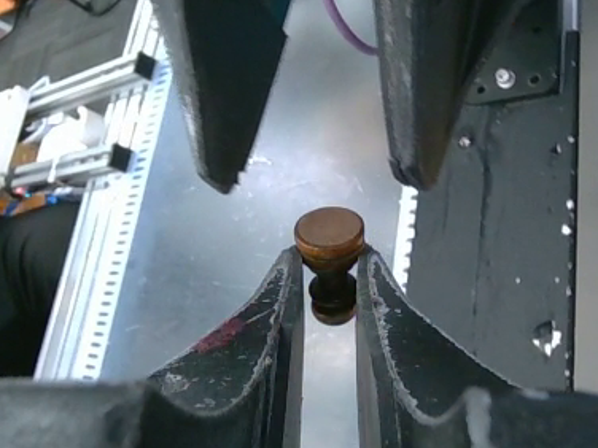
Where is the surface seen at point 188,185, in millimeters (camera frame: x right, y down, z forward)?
(-113, -41, 653)

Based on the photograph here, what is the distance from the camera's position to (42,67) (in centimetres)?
308.5

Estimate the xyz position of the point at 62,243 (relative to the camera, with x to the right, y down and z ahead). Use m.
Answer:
(-0.323, 0.026, 0.888)

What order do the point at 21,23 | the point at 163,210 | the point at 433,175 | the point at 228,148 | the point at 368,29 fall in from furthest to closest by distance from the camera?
1. the point at 21,23
2. the point at 163,210
3. the point at 368,29
4. the point at 228,148
5. the point at 433,175

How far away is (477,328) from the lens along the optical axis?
0.401 meters

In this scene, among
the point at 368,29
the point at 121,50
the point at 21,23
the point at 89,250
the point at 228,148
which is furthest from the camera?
the point at 21,23

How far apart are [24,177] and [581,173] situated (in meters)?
0.719

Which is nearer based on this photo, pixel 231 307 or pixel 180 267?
pixel 231 307

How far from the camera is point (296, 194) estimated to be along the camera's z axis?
0.545m

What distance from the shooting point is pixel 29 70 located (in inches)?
125.28

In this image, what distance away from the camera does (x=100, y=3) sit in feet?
9.395

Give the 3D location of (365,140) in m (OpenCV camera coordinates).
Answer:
(0.055, -0.069, 0.511)

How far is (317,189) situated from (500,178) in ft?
0.547

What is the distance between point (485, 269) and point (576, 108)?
123 mm

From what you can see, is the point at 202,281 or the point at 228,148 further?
the point at 202,281

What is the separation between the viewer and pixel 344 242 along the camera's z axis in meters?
0.135

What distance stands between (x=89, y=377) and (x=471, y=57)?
0.609 meters

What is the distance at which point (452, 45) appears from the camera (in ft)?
0.455

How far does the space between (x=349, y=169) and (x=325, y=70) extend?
0.367 feet

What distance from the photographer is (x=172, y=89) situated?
729mm

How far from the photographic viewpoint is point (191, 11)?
0.507ft

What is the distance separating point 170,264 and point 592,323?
0.407 metres

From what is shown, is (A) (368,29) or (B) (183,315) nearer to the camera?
(A) (368,29)
